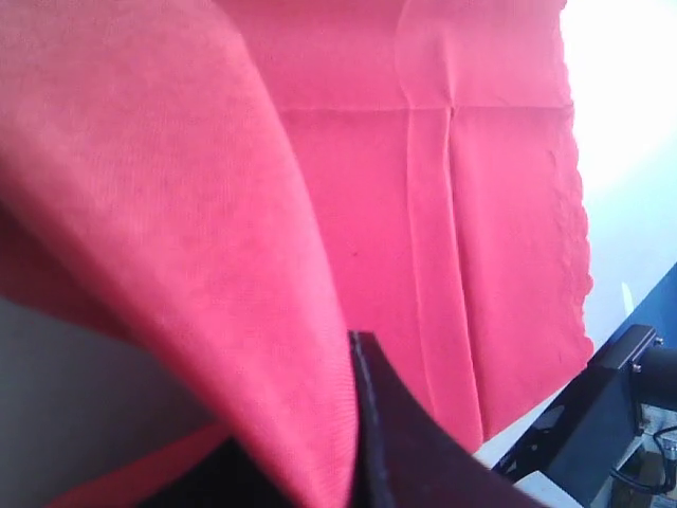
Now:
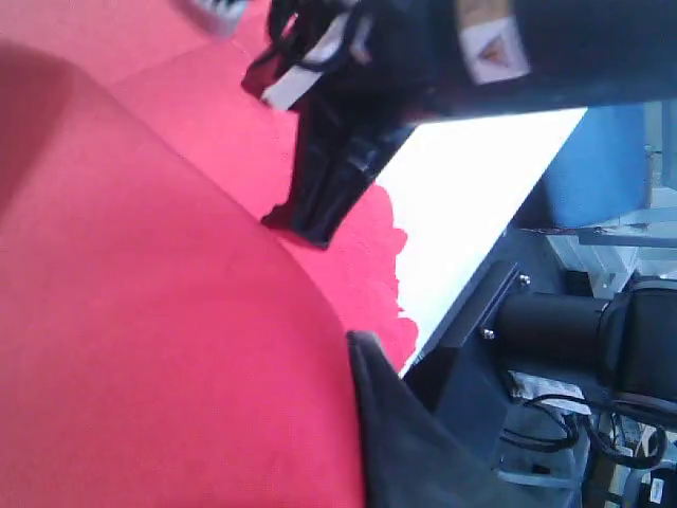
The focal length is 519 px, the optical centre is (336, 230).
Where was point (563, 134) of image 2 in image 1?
out of view
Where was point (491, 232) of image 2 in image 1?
[635, 300]
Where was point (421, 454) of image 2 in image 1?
on the gripper
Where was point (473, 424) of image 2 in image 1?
[604, 443]
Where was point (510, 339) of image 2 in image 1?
[652, 376]
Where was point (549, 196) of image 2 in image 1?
hidden
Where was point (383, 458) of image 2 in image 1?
on the gripper
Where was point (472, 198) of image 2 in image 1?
[629, 269]
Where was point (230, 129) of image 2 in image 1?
[536, 157]
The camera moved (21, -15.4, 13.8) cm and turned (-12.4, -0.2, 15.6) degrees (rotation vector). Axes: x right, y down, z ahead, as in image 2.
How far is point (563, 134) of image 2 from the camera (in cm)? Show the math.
Same point in image 1: out of view, so can't triangulate
Depth ≈ 58.5 cm
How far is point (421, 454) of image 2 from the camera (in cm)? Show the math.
Same point in image 1: it moves with the camera, so can't triangulate
Depth ≈ 7.1 cm
